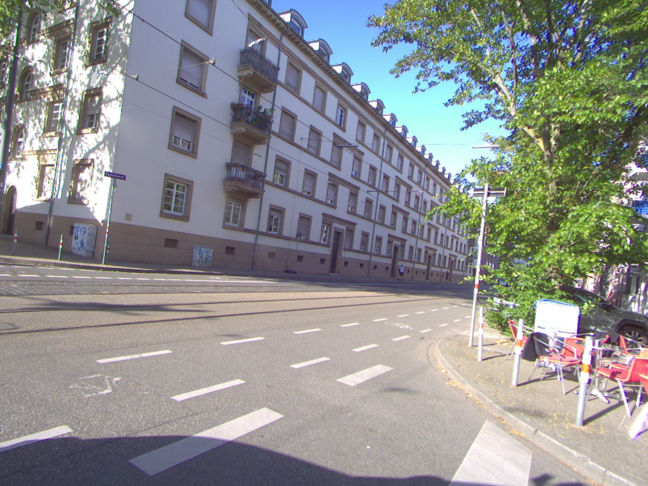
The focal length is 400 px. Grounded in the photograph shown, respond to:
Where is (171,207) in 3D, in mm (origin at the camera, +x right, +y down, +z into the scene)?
(-7655, -1714, 19961)

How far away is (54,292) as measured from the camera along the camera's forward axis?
347 inches

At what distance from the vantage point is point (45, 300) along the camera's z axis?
764 cm

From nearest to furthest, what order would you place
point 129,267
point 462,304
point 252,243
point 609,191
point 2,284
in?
point 609,191 → point 2,284 → point 129,267 → point 462,304 → point 252,243

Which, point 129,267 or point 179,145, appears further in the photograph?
point 179,145

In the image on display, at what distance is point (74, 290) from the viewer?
30.3 ft

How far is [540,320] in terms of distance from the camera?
811cm

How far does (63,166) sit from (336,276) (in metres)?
21.3

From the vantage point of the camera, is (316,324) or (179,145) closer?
(316,324)

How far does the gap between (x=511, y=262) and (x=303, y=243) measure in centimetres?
2096

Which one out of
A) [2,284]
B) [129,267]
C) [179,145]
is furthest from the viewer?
[179,145]

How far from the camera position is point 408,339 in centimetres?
929

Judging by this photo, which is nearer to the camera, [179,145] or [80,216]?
[80,216]

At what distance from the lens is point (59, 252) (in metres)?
17.5

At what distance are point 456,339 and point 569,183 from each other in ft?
13.6

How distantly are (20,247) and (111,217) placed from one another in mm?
4233

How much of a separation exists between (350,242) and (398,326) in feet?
86.4

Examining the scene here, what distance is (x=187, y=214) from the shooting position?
20.6 m

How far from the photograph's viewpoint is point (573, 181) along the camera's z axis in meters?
9.45

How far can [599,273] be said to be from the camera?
766 centimetres

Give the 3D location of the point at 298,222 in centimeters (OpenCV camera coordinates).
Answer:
(-189, -146, 2926)

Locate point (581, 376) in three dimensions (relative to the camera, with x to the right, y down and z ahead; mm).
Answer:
(4415, 2210, 6929)

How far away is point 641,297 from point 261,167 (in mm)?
26120
